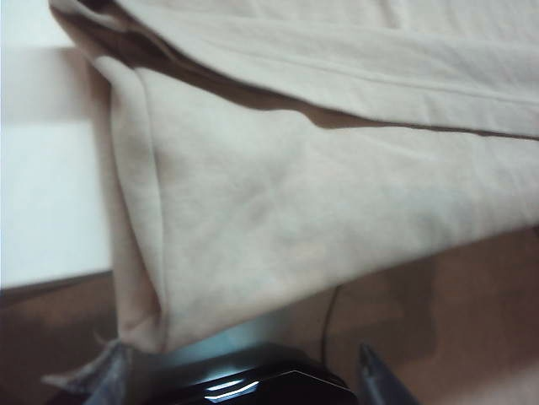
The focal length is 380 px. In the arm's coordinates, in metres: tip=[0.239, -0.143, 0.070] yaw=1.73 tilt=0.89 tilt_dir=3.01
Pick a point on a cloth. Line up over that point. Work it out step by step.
Cloth: pixel (307, 147)
Going straight down, the gripper lands at: (209, 350)
Gap right in the picture ≈ 0.036 m
Gap up in the picture ≈ 0.083 m
Picture right, in the arm's axes = (cos(yaw), sin(yaw)) = (cos(1.73), sin(1.73)) = (-0.159, 0.987)
Picture up, in the arm's axes = (-sin(yaw), cos(yaw)) = (-0.987, -0.159)
Move = gap right * picture right + gap up * picture up = 0.036 * (-0.159, 0.987) + 0.083 * (-0.987, -0.159) = (-0.088, 0.022) m
Goal = tip + move = (0.239, -0.143) + (-0.088, 0.022) = (0.151, -0.121) m
Length of the move = sqrt((-0.088)^2 + 0.022^2) = 0.091 m
Lined up to begin with (within 0.02 m)? 0.091 >= 0.02, so no
